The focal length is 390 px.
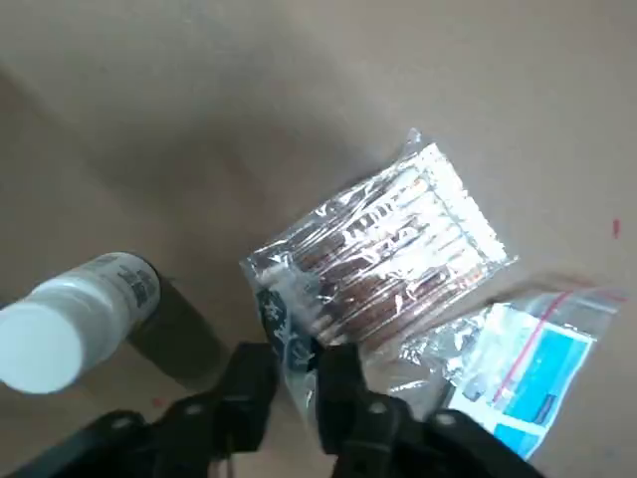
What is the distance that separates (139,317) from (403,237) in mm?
110

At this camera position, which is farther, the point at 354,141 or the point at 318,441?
the point at 318,441

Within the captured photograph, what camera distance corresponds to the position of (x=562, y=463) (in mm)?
188

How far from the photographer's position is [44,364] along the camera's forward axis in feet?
0.362

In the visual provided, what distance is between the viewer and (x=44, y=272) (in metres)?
0.162

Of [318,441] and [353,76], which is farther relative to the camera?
[318,441]

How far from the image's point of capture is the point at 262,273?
0.163 metres

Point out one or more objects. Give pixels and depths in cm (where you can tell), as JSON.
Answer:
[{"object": "white medicine bottle", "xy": [75, 319], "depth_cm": 11.2}, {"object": "clear iodophor swab packet", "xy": [383, 258]}]

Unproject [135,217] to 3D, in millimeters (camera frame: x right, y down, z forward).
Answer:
(-77, -11, 159)

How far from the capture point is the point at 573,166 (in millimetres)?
160

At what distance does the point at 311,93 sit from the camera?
15.1 centimetres

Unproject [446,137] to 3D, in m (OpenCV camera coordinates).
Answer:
(0.051, -0.043, 0.156)

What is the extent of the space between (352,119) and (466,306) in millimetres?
94

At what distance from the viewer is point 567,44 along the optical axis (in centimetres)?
15.0

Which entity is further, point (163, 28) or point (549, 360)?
point (549, 360)

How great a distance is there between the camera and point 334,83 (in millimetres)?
151

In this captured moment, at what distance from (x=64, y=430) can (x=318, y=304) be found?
13.3 cm

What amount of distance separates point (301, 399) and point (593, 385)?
5.43 inches
